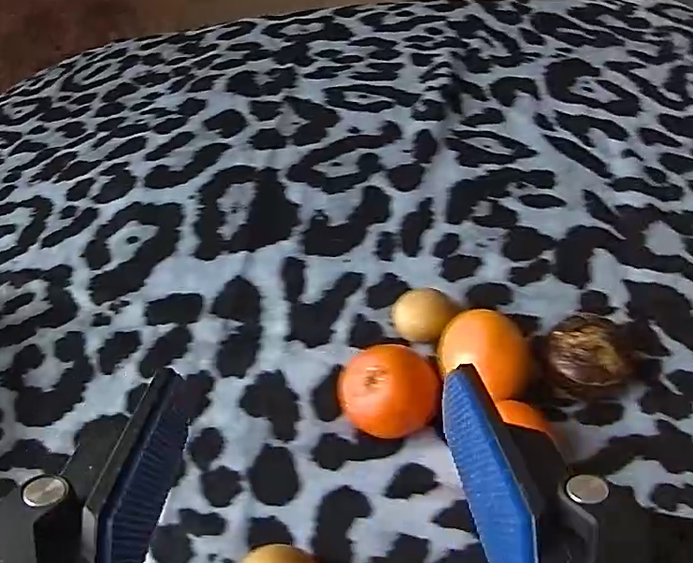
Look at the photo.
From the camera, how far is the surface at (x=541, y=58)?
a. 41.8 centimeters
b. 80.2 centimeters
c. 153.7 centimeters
a
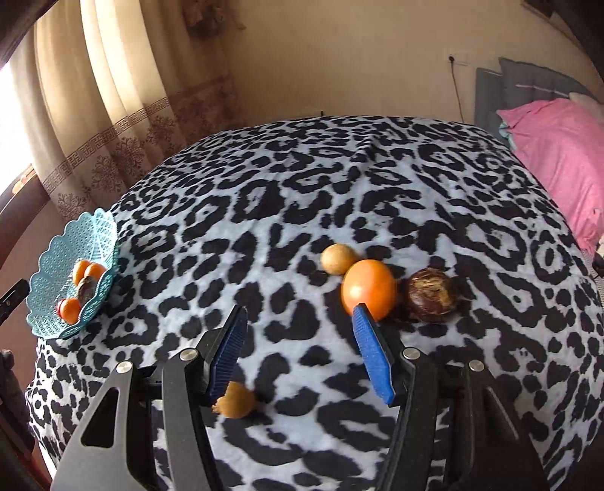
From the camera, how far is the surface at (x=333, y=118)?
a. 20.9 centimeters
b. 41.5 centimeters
b
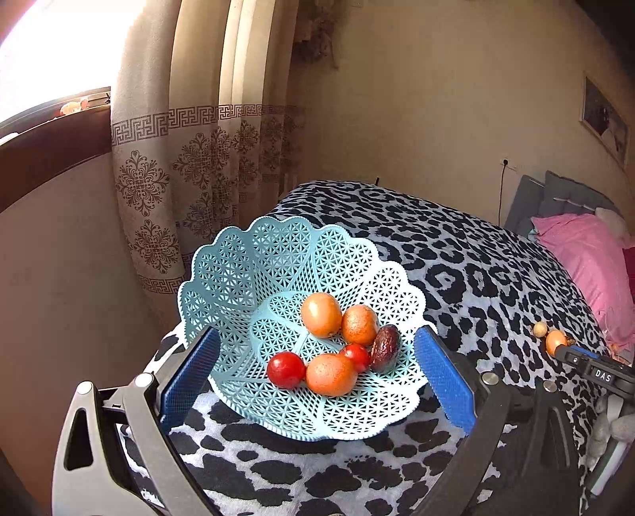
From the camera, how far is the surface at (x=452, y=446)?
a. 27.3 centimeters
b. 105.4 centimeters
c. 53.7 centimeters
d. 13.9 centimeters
d
